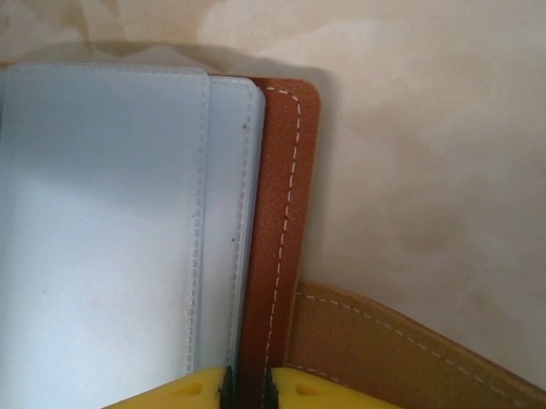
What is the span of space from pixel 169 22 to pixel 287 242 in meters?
0.056

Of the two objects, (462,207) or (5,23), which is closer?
(462,207)

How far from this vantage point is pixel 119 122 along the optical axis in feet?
0.289

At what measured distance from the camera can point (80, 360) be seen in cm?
9.3

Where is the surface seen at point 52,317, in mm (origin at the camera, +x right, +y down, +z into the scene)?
(-51, 26, 95)

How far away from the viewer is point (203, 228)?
8.6 cm

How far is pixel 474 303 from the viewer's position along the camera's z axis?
0.276ft

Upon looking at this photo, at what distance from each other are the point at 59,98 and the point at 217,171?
0.040 meters

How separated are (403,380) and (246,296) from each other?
0.035m

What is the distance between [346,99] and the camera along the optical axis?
0.089 meters

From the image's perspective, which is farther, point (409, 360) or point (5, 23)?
point (5, 23)

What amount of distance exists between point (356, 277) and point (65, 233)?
2.53 inches

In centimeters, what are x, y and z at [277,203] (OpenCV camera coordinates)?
(0.1, 0.0, 8.6)

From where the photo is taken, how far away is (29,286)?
9.6 cm

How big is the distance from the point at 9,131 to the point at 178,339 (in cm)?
6.2

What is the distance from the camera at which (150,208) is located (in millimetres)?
88

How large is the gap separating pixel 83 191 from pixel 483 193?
82 mm

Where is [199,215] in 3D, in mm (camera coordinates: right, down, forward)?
(-15, 2, 86)

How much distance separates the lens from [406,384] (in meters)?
0.085

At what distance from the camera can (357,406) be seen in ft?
0.235
